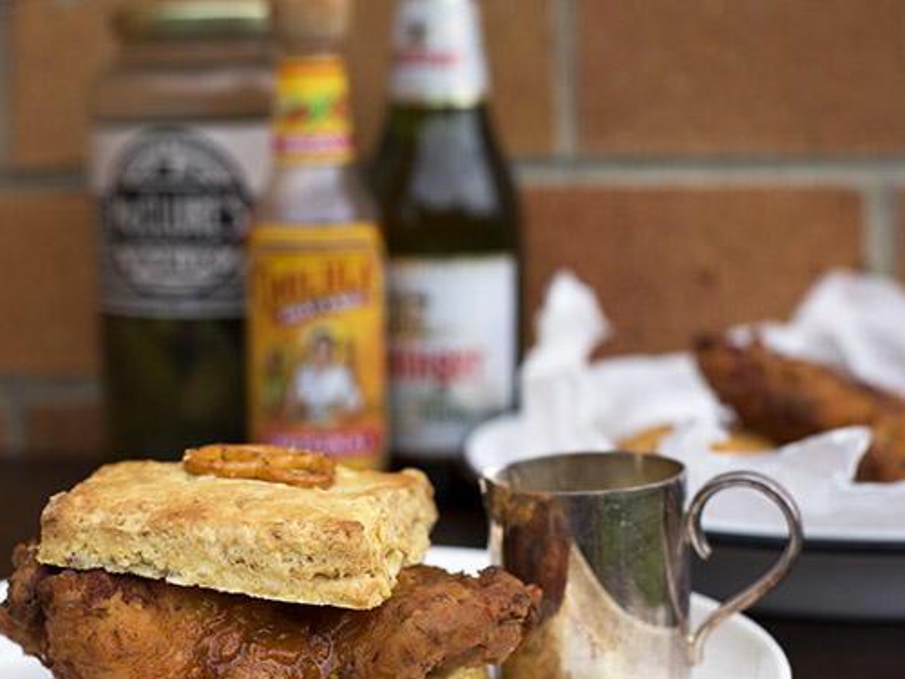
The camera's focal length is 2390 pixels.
**Question:** Of the biscuit top half located at (x=245, y=533) and the beige brick located at (x=688, y=256), which sits deeper in the scene?
**Answer:** the beige brick

**Question:** For point (x=67, y=270) and the fried chicken biscuit sandwich, whose distance to the camera is larger?
**Answer:** point (x=67, y=270)

**Question:** what depth is the golden fried chicken crust located at (x=254, y=634) at
**Answer:** about 55.7 centimetres

**Question:** Estimate depth: point (x=187, y=178).
**Answer:** about 86.7 centimetres

**Question:** Which is the more distant of point (x=205, y=37) and point (x=831, y=491)?
**Answer:** point (x=205, y=37)

**Question:** If I drew a straight line from the beige brick located at (x=688, y=256) to the golden fried chicken crust located at (x=254, y=634), how long would it be?
**Answer:** about 43.1 centimetres

**Question:** Taking depth into account, what's the distance between the biscuit top half located at (x=245, y=533) and point (x=67, y=270)?
**Answer:** about 49.5 centimetres

